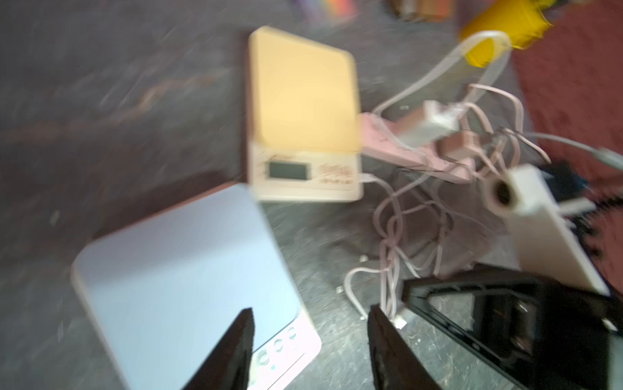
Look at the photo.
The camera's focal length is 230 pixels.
- Tell me the distance from the viewpoint to the point at (201, 227). Use centimetres.
- 18.3cm.
- Tell me the distance from the viewpoint to the point at (218, 379). Use centimetres.
- 6.3cm.
- Tell me the distance from the viewpoint to the point at (155, 49). Use centimetres.
- 22.2cm.
- Tell me the distance from the viewpoint to the point at (468, 362). Use centimetres.
- 33.1cm.
- Tell me the distance from the viewpoint to the point at (138, 259). Use centimetres.
- 16.3cm.
